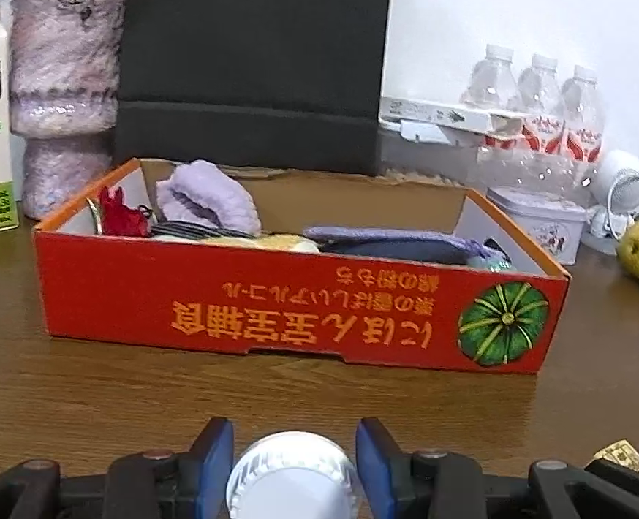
distance from camera to the purple cloth at <206, 198>? Round it. -> 44 cm
Say which is more distant from the camera: the white ribbed cap at <292, 501> or the black paper bag at <256, 43>. -> the black paper bag
Need depth of the red cardboard box at <299, 313> from the camera. Round it. -> 31 cm
Is the spot at <483, 121> further away from the camera than the spot at <583, 367>? -> yes
Any idea how far the white ribbed cap at <292, 501> is from the spot at <483, 121>? Round it. -> 44 cm
camera to the spot at <535, 43> distance pls
Round it. -> 60 cm
